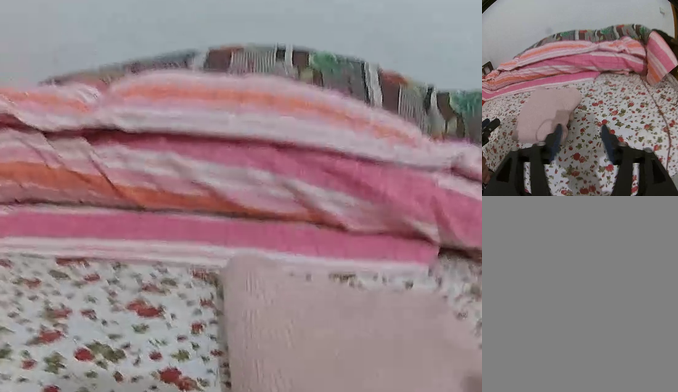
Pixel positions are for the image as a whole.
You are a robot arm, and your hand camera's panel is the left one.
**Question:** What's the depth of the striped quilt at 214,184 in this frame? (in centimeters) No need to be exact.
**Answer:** About 52 cm.

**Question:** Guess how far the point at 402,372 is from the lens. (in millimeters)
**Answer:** About 228 mm.

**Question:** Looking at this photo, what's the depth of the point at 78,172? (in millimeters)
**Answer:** About 508 mm.

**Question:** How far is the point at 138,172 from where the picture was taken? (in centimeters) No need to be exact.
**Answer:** About 51 cm.

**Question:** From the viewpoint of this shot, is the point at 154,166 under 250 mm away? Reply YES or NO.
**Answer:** NO.

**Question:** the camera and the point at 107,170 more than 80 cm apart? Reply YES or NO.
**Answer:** NO.

